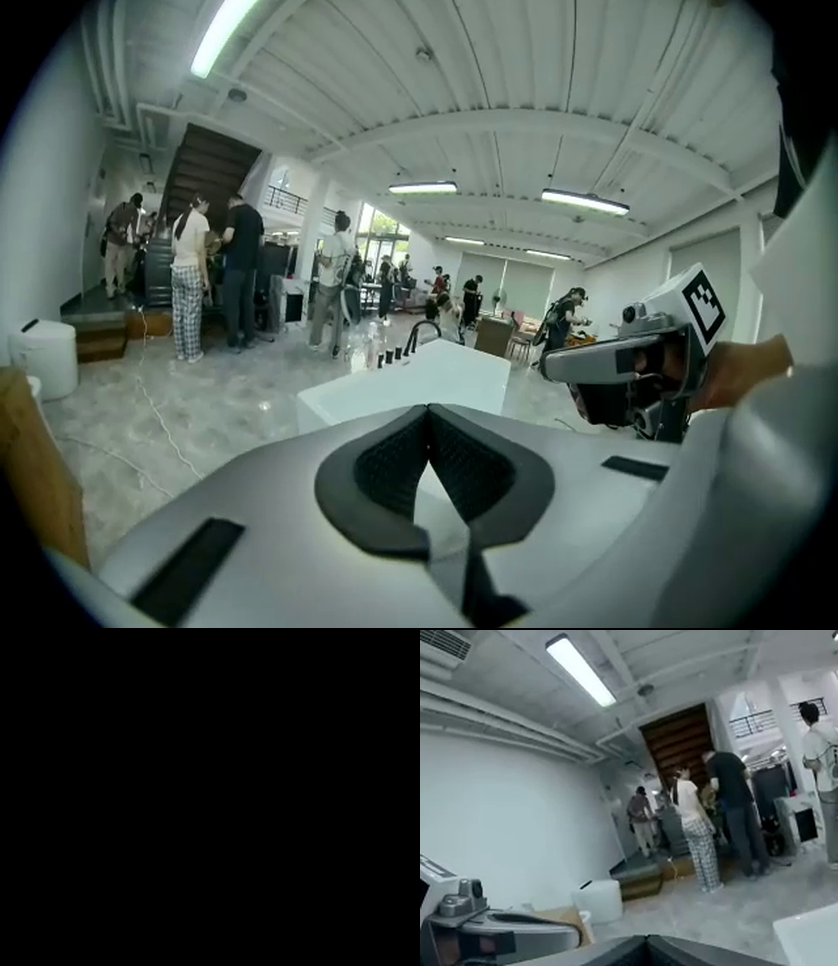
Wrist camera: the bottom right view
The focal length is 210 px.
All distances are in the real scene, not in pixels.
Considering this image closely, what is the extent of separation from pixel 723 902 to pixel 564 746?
290.8 centimetres

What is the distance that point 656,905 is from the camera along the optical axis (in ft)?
8.007

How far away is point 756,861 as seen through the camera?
2302 mm

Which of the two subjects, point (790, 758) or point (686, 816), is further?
point (790, 758)

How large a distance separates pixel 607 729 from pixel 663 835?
7.207 feet

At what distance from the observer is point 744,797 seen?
7.238 ft

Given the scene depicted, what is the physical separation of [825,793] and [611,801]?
398.5cm

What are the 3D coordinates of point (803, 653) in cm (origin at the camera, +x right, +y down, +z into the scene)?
(262.5, -239.2, 248.1)

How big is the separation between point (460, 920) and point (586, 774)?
4.276 metres

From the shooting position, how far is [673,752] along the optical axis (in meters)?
4.169

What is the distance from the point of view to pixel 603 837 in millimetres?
4034

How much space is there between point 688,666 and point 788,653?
166.2cm

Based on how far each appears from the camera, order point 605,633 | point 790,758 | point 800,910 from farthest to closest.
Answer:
point 790,758
point 605,633
point 800,910

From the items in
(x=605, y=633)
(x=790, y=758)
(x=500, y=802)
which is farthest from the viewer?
(x=790, y=758)

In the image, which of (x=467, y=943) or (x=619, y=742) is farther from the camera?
(x=619, y=742)

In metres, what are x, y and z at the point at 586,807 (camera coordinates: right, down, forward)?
(-0.759, 0.159, 3.866)

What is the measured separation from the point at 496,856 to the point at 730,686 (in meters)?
3.795

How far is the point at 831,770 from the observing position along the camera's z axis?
1.363 meters

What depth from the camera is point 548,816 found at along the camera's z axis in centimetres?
282.0

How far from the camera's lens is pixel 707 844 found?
2.317 metres

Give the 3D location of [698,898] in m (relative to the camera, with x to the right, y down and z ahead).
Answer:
(0.801, 1.169, 2.251)

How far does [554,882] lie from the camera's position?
8.003ft
